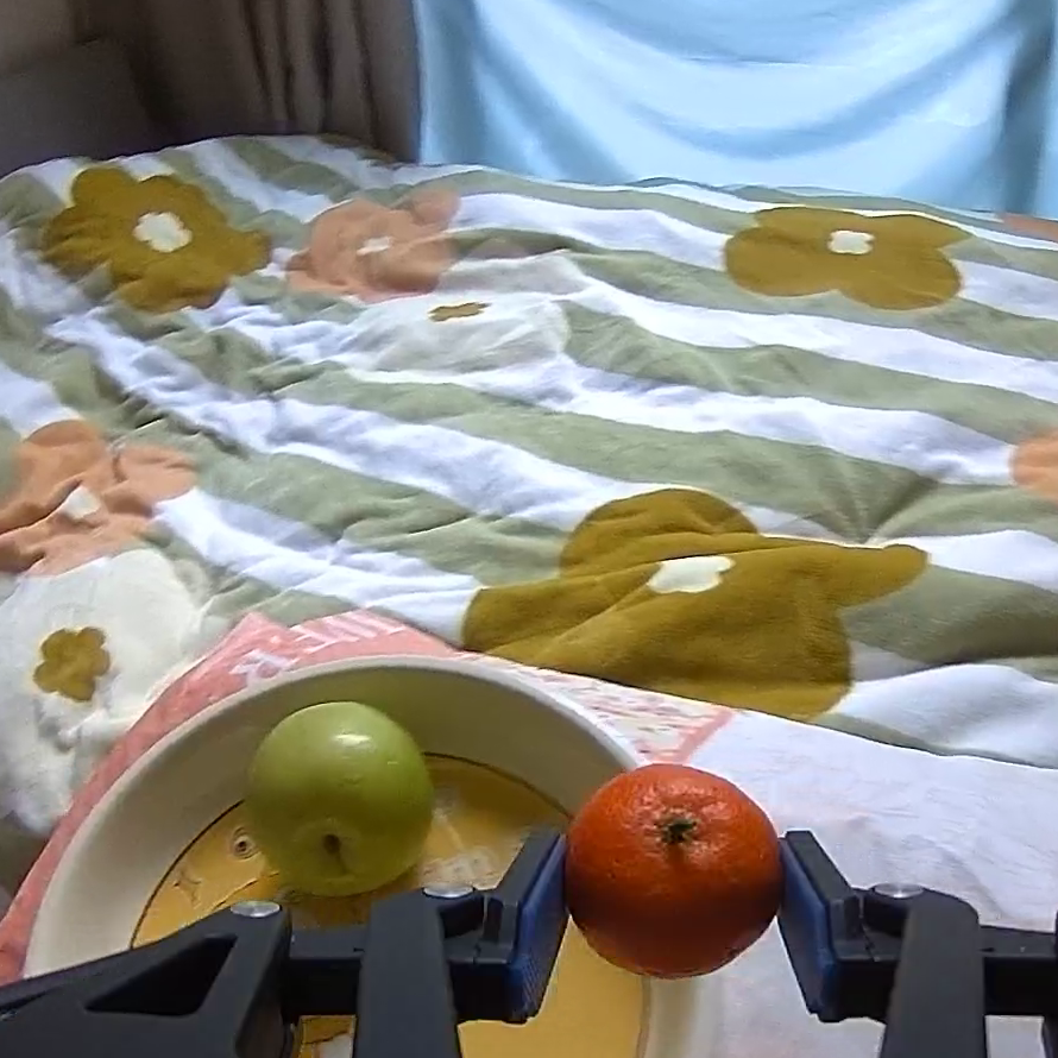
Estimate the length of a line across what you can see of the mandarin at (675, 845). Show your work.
Real size ≈ 3.4 cm
Edges: (669, 980), (679, 765)
Size in the image = √((679 - 669)² + (980 - 765)²) = 215 px
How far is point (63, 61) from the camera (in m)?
0.965
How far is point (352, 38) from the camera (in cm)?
113.3
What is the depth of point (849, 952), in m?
0.097
